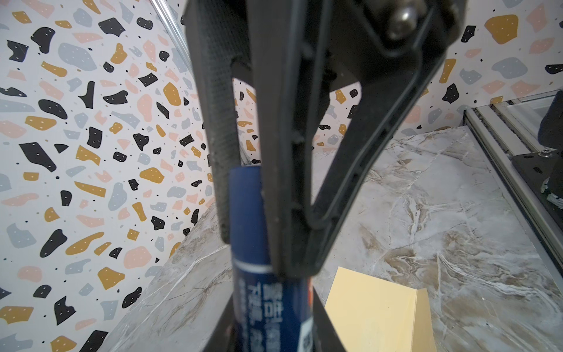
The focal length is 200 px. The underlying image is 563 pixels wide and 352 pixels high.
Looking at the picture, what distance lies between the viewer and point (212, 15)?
63mm

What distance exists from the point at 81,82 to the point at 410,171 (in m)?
0.754

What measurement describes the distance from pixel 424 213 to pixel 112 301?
0.684m

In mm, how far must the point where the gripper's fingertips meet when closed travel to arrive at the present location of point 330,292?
252

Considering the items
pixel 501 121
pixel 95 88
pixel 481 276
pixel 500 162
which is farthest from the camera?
pixel 95 88

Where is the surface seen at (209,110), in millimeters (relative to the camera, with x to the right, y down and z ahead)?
(-22, -22, 63)

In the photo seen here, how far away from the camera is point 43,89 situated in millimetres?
396

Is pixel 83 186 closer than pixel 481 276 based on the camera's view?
No

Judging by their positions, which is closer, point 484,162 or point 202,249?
point 484,162

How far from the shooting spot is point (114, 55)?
500 mm

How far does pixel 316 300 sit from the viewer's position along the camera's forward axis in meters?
0.067

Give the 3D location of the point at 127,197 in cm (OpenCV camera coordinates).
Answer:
(-38.3, 2.7, 50.3)

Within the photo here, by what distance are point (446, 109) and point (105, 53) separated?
2.857 feet

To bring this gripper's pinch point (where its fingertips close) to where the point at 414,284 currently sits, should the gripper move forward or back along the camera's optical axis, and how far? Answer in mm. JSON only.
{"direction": "forward", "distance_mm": 177}

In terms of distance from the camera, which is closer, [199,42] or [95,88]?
[199,42]

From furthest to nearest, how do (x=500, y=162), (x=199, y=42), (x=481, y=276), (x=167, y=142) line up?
(x=167, y=142)
(x=500, y=162)
(x=481, y=276)
(x=199, y=42)

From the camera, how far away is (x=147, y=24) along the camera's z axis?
57.1cm

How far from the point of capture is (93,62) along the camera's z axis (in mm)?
464

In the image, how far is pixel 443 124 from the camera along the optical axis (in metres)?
0.535

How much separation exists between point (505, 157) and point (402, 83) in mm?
483

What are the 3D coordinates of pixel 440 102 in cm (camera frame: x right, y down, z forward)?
(42.3, -20.1, 51.0)

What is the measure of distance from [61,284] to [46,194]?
0.171 meters

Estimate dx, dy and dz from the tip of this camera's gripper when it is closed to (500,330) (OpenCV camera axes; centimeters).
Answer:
(23.9, 9.3, 11.5)

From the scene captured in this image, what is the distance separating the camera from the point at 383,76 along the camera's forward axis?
0.209 feet

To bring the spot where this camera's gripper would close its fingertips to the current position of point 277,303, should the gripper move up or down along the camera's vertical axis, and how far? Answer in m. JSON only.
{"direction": "up", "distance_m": 0.022}

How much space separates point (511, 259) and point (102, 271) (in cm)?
73.4

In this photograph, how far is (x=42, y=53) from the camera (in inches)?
15.71
